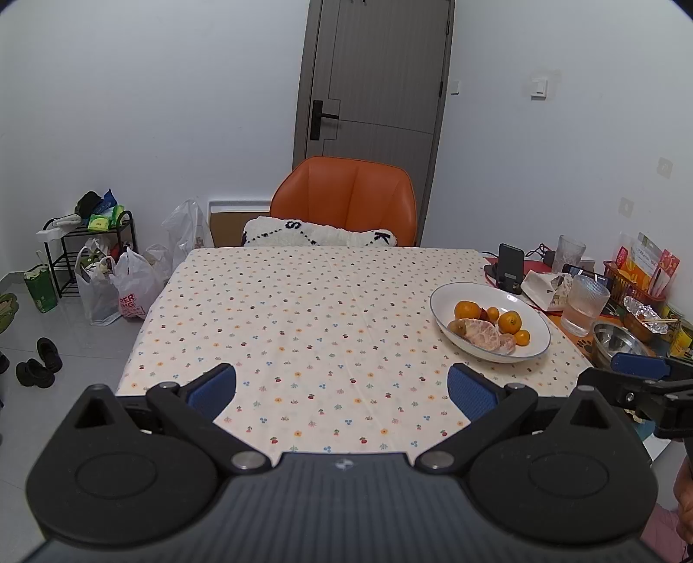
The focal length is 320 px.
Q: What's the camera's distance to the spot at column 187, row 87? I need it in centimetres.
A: 137.7 centimetres from the camera.
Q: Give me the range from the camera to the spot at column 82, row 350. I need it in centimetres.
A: Maybe 124.5 centimetres.
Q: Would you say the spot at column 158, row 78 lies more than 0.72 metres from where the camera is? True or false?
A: True.
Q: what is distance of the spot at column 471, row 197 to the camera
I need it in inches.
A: The depth is 61.7 inches.
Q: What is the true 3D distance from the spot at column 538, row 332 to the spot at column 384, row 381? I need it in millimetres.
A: It's about 281 millimetres.
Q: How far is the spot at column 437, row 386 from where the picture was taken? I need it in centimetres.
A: Roughly 38.0 centimetres.
